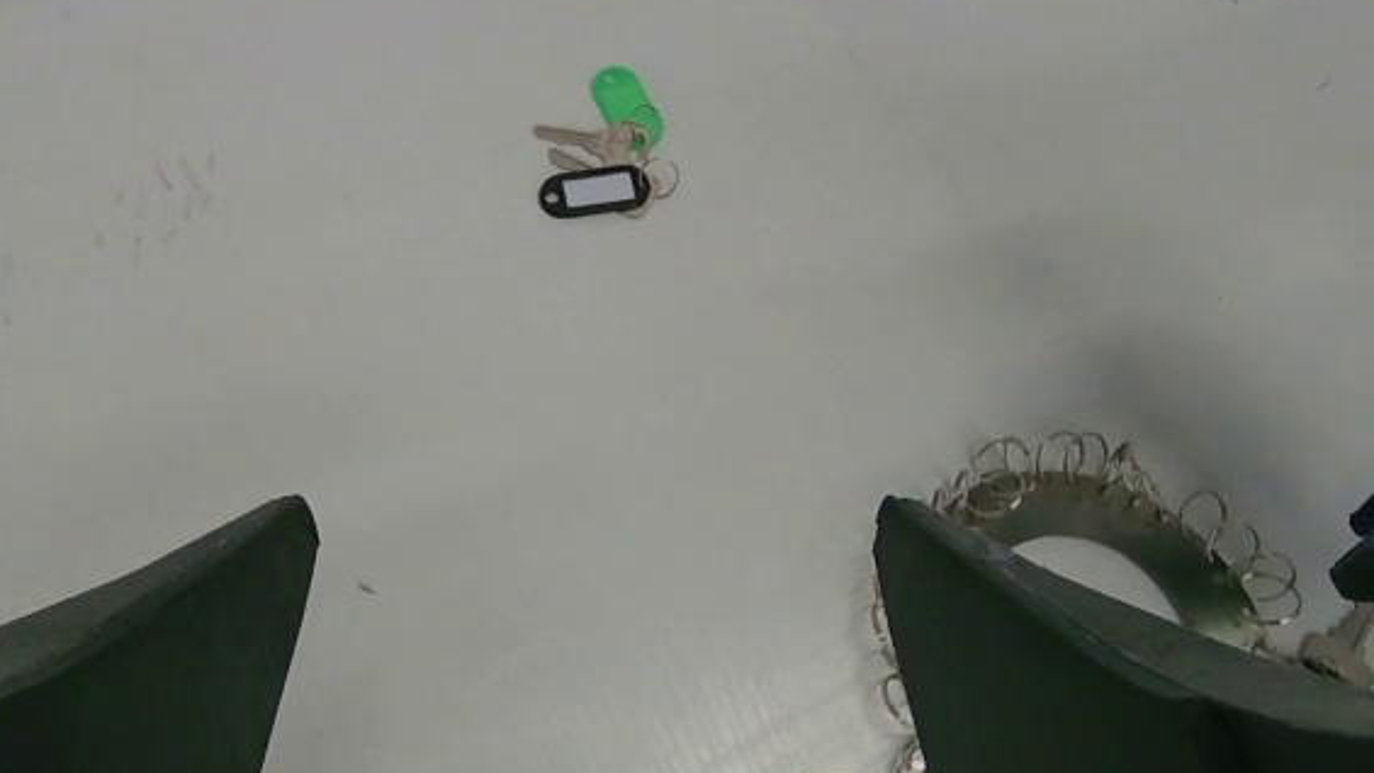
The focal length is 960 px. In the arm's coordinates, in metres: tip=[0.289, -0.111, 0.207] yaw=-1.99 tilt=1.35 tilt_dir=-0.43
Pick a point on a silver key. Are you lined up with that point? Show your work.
Silver key: pixel (1333, 650)
Going straight down, the gripper lands at: (564, 716)
Gap right in the picture ≈ 0.285 m
Gap up in the picture ≈ 0.026 m
Picture right, in the arm's axes = (cos(yaw), sin(yaw)) = (cos(-1.99), sin(-1.99)) = (-0.407, -0.913)
Picture up, in the arm's axes = (-sin(yaw), cos(yaw)) = (0.913, -0.407)
Move = gap right * picture right + gap up * picture up = 0.285 * (-0.407, -0.913) + 0.026 * (0.913, -0.407) = (-0.092, -0.271) m
Goal = tip + move = (0.289, -0.111) + (-0.092, -0.271) = (0.197, -0.382) m
Length of the move = sqrt((-0.092)^2 + (-0.271)^2) = 0.286 m
Lined up (within 0.02 m)? 0.286 >= 0.02, so no
